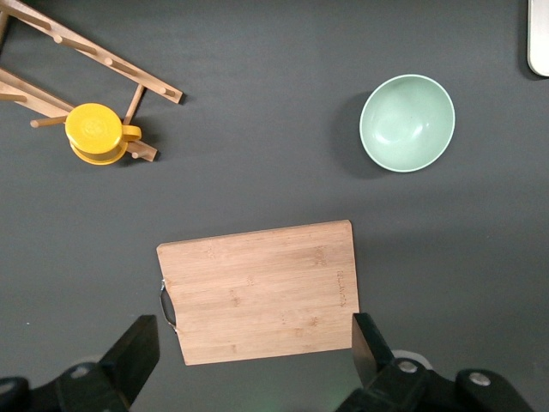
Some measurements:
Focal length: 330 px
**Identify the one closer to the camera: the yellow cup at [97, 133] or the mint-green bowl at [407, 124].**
yellow cup

